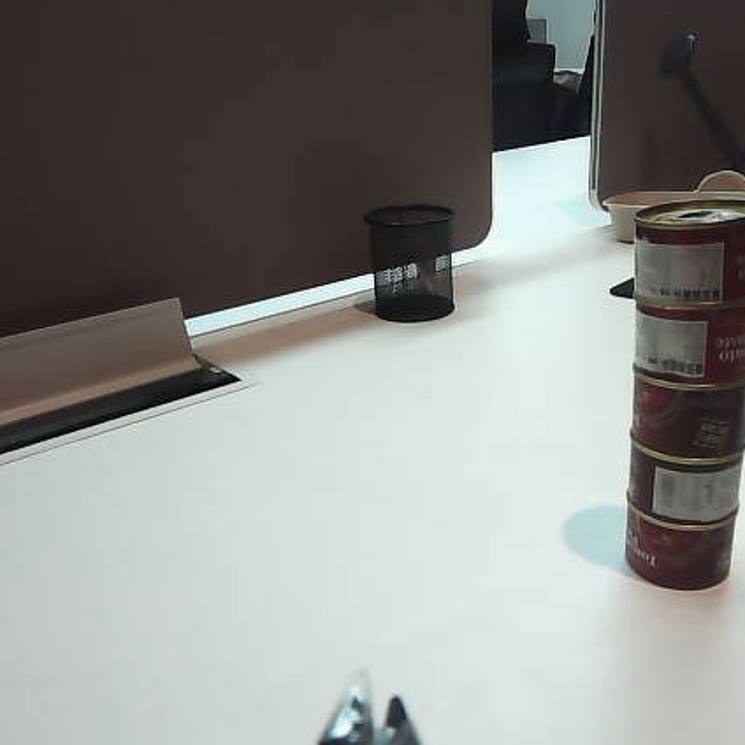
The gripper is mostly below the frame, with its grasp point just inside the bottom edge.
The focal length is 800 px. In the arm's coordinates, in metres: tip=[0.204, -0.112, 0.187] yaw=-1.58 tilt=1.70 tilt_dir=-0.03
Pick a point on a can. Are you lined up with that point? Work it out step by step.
Can: pixel (698, 245)
Going straight down, the gripper lands: below the image
Gap right in the image ≈ 0.109 m
Gap up in the image ≈ 0.251 m
Image right, in the arm's axes = (cos(yaw), sin(yaw)) = (cos(-1.58), sin(-1.58)) = (-0.009, -1.000)
Image up, in the arm's axes = (-sin(yaw), cos(yaw)) = (1.000, -0.009)
Move = gap right * image right + gap up * image up = 0.109 * (-0.009, -1.000) + 0.251 * (1.000, -0.009) = (0.250, -0.111) m
Target = tip + move = (0.204, -0.112) + (0.250, -0.111) = (0.454, -0.223) m
Distance to move = sqrt(0.250^2 + (-0.111)^2) = 0.274 m
Lined up (within 0.02 m)? 0.274 >= 0.02, so no
